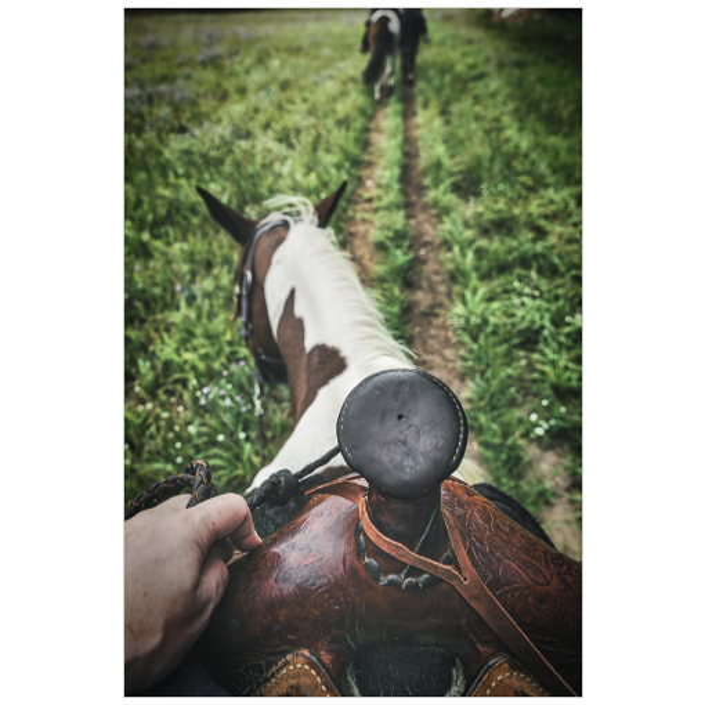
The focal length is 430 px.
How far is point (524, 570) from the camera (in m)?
0.34
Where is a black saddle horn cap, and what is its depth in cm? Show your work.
Pixel: (402, 431)
Edge pixels: (358, 384), (447, 477)
Apparent span = √((447 - 358)² + (477 - 384)²) = 129 px
Actual span ≈ 8.8 cm
Distance = focal length × actual span / apparent span = 430 × 8.8 / 129 = 29.3 cm
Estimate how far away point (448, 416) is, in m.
0.30
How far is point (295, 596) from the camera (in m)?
0.34
